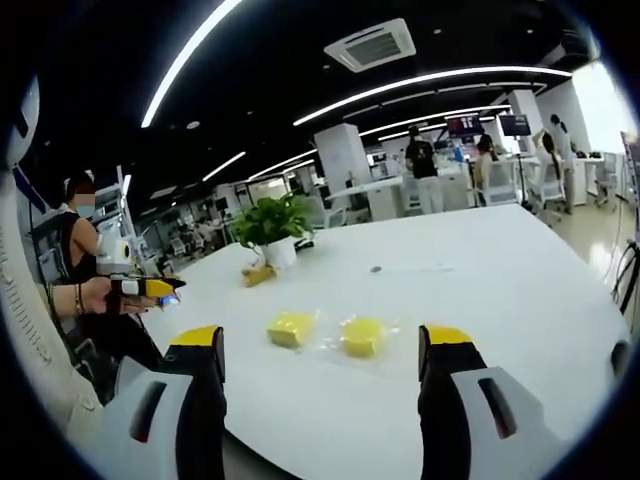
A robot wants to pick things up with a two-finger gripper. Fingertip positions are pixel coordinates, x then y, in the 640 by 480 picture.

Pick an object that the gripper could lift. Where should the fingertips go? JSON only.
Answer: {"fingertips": [[343, 345], [387, 333]]}

